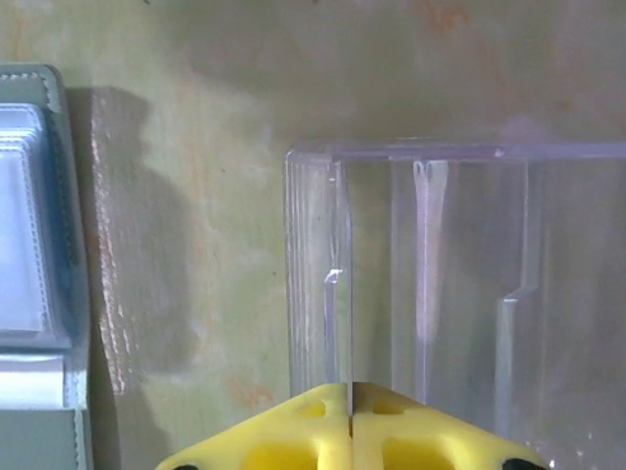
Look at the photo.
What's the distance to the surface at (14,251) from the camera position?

14.2 cm

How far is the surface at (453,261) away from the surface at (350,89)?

5.6 cm

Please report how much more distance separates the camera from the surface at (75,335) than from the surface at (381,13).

2.3 cm

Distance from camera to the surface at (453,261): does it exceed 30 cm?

Nope

